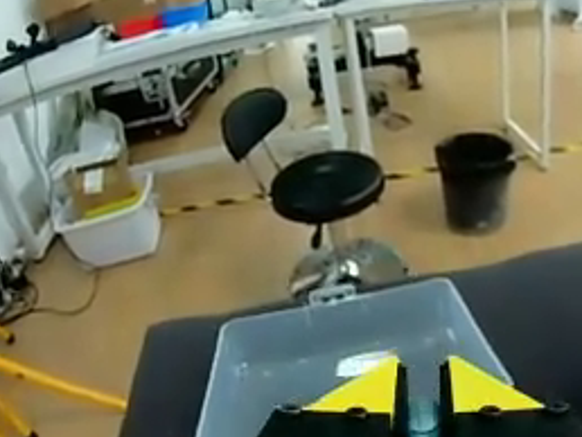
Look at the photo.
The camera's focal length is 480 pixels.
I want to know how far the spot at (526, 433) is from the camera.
0.07 m

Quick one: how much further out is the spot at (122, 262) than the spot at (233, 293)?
0.29 m

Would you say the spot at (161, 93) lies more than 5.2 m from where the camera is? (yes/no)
no

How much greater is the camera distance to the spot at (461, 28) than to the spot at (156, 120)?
1.03 m

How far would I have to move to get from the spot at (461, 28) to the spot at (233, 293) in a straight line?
3.50 m

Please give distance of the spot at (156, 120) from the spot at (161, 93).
0.17 m

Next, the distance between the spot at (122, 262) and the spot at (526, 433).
1.93 m

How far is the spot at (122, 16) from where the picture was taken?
2.57 m

